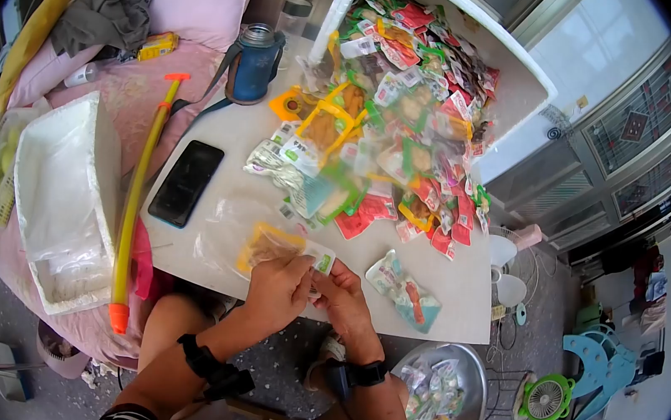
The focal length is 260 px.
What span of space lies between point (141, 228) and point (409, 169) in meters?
0.504

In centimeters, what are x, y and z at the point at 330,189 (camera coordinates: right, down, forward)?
(-0.9, -3.8, 46.5)

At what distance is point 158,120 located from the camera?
0.414m

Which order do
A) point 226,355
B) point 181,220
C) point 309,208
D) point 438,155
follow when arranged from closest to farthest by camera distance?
1. point 226,355
2. point 181,220
3. point 309,208
4. point 438,155

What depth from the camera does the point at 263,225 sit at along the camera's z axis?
1.185 ft

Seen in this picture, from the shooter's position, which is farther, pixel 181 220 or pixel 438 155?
pixel 438 155

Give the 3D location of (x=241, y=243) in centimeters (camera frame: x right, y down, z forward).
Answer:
(-13.9, 4.8, 36.1)

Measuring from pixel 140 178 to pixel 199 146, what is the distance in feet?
0.409

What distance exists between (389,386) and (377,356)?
0.061 m

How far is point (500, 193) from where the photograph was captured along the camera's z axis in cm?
130.6

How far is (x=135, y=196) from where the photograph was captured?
326 mm

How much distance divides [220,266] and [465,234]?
20.64 inches

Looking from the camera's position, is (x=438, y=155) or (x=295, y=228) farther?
(x=438, y=155)

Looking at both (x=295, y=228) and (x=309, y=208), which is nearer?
(x=295, y=228)

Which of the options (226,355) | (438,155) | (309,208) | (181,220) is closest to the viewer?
(226,355)

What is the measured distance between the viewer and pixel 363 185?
19.25 inches

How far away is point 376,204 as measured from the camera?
496 mm

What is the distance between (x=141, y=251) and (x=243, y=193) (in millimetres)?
201

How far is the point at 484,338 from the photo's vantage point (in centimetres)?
49.2

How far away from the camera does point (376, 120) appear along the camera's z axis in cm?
51.1

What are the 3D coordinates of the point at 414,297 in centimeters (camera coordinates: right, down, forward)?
(14.8, 16.0, 44.2)

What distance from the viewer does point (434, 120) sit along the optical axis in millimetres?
527

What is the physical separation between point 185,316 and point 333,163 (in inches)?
14.70
